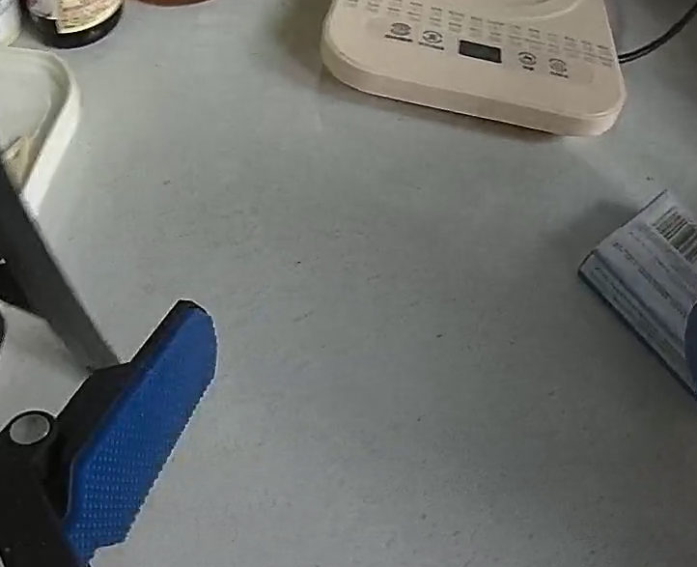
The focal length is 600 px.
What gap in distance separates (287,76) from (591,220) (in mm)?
178

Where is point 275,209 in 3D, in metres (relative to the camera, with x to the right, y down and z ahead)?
(-0.033, -0.033, 0.266)

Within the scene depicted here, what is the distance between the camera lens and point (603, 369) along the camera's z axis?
0.243 metres

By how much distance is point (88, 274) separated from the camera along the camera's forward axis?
9.46 inches

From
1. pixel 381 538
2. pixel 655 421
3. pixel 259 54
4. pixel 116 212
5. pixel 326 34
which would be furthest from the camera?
pixel 259 54

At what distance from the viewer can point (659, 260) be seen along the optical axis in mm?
244

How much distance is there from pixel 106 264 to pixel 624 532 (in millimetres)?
239

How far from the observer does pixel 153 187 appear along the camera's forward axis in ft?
0.868

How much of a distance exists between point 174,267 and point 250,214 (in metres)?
0.043

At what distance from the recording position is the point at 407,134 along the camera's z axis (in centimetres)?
29.6

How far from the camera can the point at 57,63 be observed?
0.874ft

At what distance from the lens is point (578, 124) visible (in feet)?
0.927

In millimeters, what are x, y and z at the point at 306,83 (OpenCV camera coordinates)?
(-24, -106, 305)

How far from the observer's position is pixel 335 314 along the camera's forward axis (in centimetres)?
24.6

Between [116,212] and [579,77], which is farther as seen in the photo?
[579,77]

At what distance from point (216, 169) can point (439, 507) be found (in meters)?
0.177

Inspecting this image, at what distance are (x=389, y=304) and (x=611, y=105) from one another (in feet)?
0.533

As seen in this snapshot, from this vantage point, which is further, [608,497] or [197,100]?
[197,100]

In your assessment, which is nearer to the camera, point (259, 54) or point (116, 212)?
point (116, 212)

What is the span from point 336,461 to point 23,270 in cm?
13.1

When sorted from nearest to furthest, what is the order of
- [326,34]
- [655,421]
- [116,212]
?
[655,421]
[116,212]
[326,34]

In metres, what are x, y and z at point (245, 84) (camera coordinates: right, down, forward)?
(-0.057, -0.103, 0.301)

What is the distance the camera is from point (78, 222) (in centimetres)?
25.1
